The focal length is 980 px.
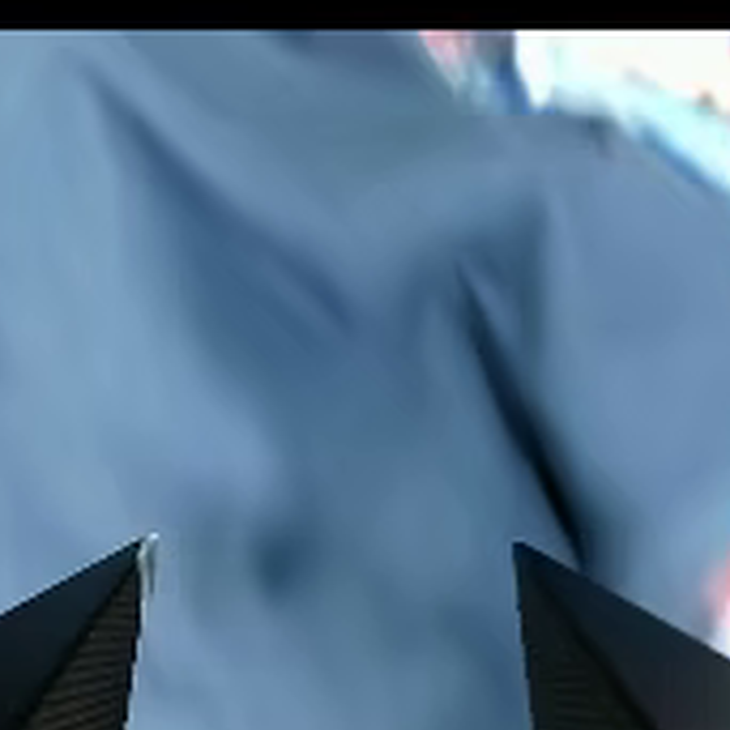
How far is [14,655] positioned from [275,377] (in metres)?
0.168

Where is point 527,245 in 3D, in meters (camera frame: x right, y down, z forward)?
(0.042, -0.030, 0.256)

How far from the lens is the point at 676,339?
24.5 centimetres

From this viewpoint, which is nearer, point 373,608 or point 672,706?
point 672,706

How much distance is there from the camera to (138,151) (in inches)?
11.91

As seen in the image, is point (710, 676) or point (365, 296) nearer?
point (710, 676)

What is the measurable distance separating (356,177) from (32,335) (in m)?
0.133

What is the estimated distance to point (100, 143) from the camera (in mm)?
308

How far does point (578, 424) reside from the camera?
0.852ft

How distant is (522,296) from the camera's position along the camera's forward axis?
25.9 centimetres

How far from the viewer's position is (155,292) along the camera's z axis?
1.017ft

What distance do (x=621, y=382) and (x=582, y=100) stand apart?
0.070m

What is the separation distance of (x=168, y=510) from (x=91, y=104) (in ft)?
0.431

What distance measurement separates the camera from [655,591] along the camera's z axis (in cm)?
25.9

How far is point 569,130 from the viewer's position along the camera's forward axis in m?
0.247

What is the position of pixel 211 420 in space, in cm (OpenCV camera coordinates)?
(-4.9, 1.8, 31.0)

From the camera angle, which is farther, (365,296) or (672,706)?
(365,296)

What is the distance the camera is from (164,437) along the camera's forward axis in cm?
31.9

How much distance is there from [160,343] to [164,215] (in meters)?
0.040

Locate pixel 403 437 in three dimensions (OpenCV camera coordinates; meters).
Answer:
(0.011, 0.021, 0.283)

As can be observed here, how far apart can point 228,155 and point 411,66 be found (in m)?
0.061
